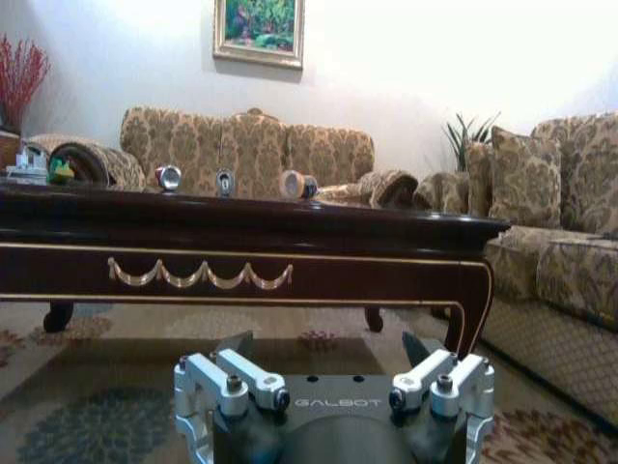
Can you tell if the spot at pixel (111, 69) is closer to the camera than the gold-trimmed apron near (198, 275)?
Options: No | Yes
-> No
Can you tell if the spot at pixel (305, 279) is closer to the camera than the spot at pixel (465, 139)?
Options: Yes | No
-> Yes
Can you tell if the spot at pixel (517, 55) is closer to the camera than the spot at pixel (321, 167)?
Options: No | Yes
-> No
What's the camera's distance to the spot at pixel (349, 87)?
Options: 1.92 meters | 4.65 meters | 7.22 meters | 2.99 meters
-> 2.99 meters
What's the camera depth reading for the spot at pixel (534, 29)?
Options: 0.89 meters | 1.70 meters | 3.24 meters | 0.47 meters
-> 3.24 meters
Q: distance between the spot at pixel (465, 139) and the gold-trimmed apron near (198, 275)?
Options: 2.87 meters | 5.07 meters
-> 2.87 meters
